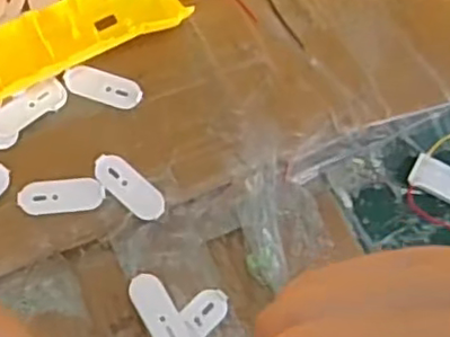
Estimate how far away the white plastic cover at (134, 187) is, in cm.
42.2
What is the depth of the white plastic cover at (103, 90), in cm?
44.1
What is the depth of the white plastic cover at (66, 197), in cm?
41.7
